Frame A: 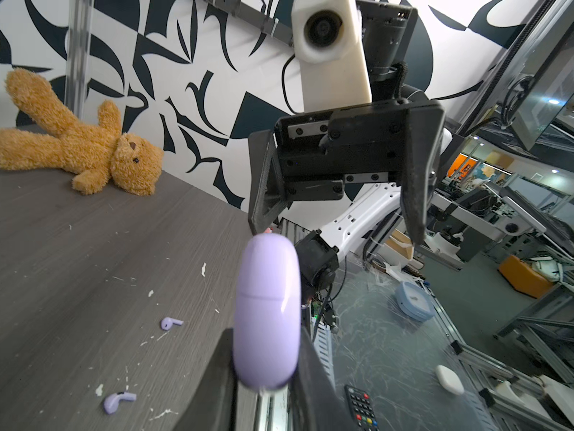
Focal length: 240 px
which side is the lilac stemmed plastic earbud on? left
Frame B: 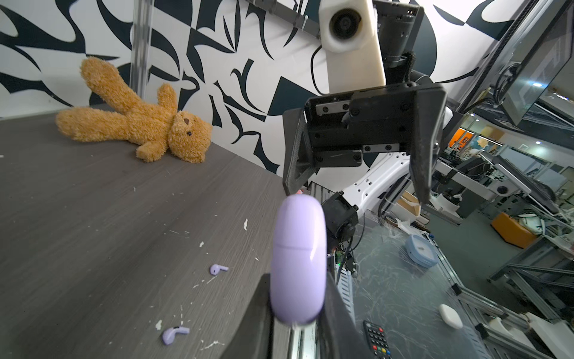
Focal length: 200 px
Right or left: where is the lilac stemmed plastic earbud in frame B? left
